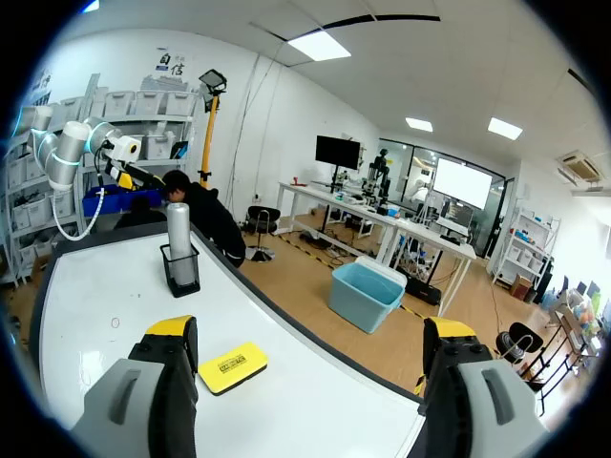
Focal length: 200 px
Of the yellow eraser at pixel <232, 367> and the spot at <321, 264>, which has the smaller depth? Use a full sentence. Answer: Weighing the yellow eraser at pixel <232, 367> against the spot at <321, 264> for camera distance, the nearer is the yellow eraser at pixel <232, 367>.
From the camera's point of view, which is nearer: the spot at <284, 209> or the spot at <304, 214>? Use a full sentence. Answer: The spot at <284, 209> and the spot at <304, 214> differ in depth, and the closer of them is the spot at <284, 209>.
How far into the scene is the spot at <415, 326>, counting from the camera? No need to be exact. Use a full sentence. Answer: The estimated depth of the spot at <415, 326> from the camera is 5 feet.
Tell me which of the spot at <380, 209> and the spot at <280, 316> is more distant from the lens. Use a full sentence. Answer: From the camera's viewpoint, the farther of the spot at <380, 209> and the spot at <280, 316> is the spot at <380, 209>.
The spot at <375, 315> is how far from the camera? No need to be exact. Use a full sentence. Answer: From the lens, the spot at <375, 315> is about 4 feet away.
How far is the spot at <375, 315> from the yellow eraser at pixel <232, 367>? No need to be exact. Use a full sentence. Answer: The real-world distance between the spot at <375, 315> and the yellow eraser at pixel <232, 367> is approximately 4 feet.
